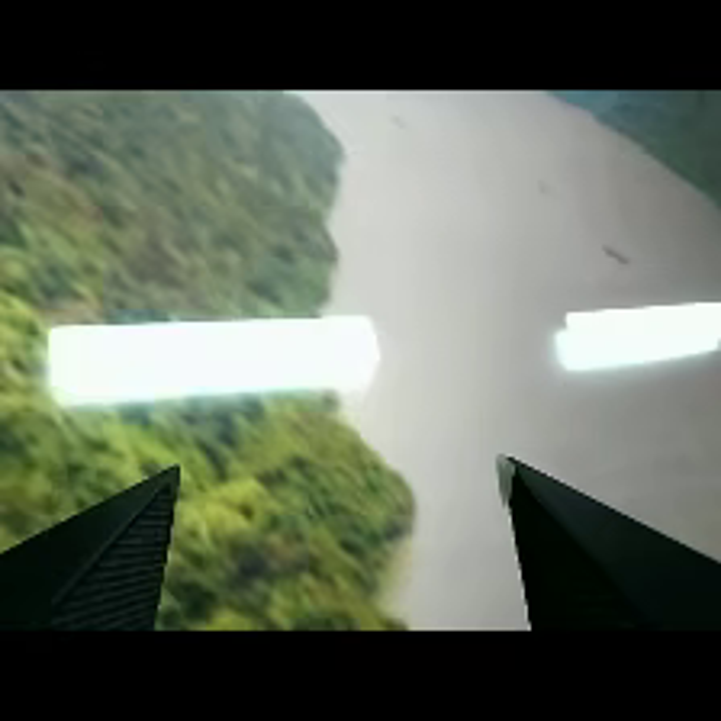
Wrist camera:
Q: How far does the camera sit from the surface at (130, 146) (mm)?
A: Depth: 357 millimeters.
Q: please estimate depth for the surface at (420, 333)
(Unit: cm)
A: 41.9 centimeters or so.
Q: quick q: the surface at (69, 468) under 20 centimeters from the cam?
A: No
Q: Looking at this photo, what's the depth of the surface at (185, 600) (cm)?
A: Looks like 32.6 centimeters.
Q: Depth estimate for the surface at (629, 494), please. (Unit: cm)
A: 47.3 centimeters, roughly.
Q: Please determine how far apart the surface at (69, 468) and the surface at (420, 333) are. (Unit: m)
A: Roughly 0.195 meters.
